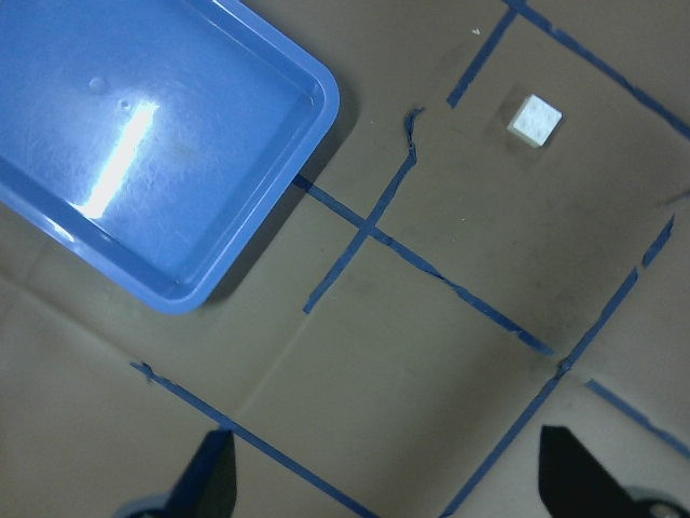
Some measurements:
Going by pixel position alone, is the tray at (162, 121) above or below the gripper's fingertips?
Above

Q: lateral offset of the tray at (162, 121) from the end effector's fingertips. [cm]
Left by 18.5 centimeters

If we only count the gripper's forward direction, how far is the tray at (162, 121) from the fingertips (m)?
Roughly 0.319 meters

